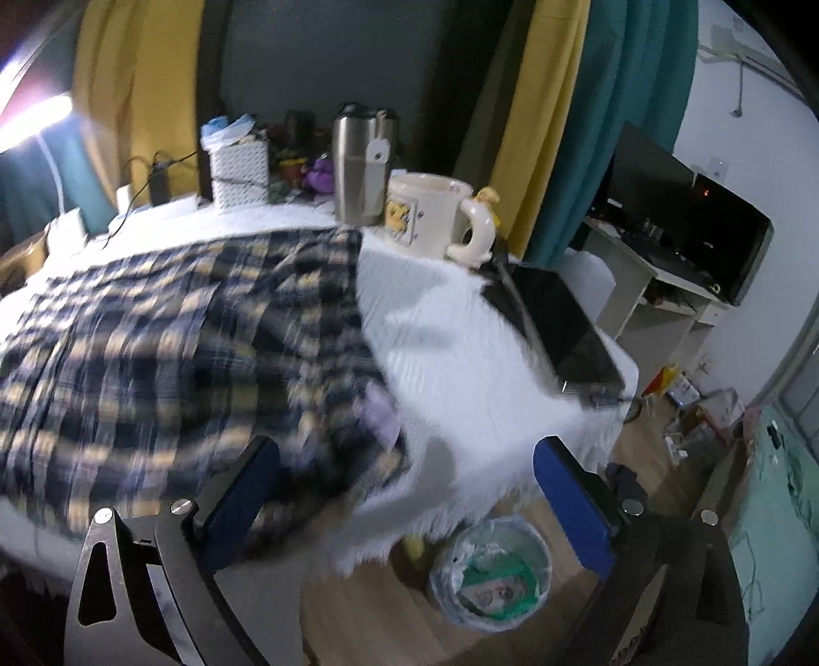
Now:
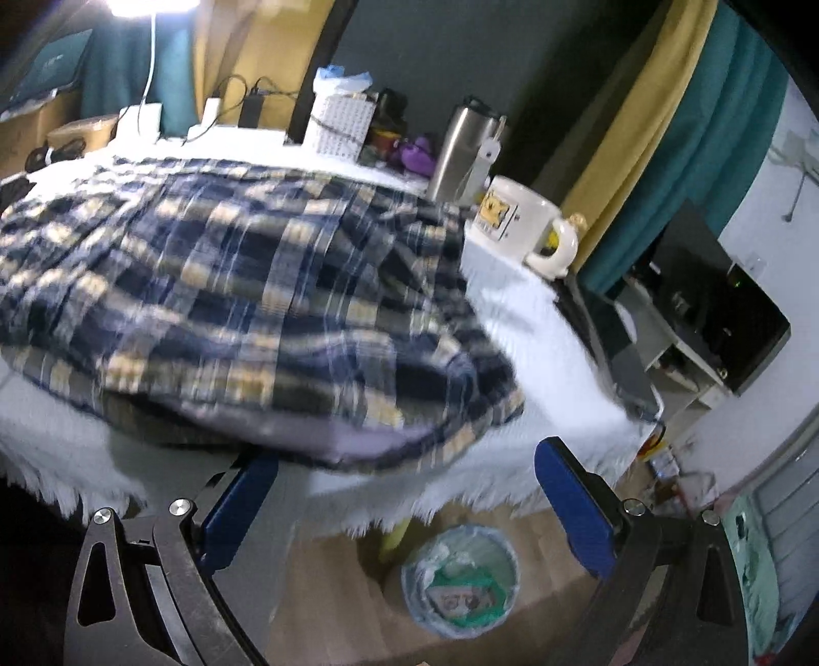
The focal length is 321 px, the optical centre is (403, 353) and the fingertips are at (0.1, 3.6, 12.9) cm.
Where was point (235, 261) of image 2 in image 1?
[132, 386]
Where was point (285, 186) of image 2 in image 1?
[181, 273]
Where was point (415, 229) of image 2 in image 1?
[288, 285]
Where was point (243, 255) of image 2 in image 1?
[136, 379]
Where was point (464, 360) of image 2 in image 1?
[315, 441]
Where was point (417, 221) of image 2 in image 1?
[292, 273]
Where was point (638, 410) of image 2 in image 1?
[592, 399]
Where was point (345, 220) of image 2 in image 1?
[212, 310]
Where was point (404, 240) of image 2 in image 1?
[277, 303]
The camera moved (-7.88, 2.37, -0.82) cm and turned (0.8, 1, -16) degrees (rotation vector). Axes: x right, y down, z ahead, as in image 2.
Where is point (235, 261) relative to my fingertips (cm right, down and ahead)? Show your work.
Match in image 1: (132, 386)
Lens distortion: too large to triangulate
Depth ≈ 13.5 cm
Right of the camera ≈ -8.2 cm
Down from the camera ≈ -4.5 cm
Offset = (right, down, depth) - fingertips = (-8.2, -4.5, 13.5) - (0.1, 3.6, 12.9) = (-8.3, -8.1, 0.6) cm
Between the fingers? no
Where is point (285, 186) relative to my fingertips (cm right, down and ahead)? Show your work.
Match in image 1: (181, 273)
Lens distortion: too large to triangulate
Depth ≈ 24.9 cm
Right of the camera ≈ -10.8 cm
Down from the camera ≈ -15.3 cm
Offset = (right, down, depth) - fingertips = (-10.8, -15.3, 24.9) - (0.1, 3.6, 12.9) = (-10.9, -18.9, 12.0) cm
Between the fingers? no
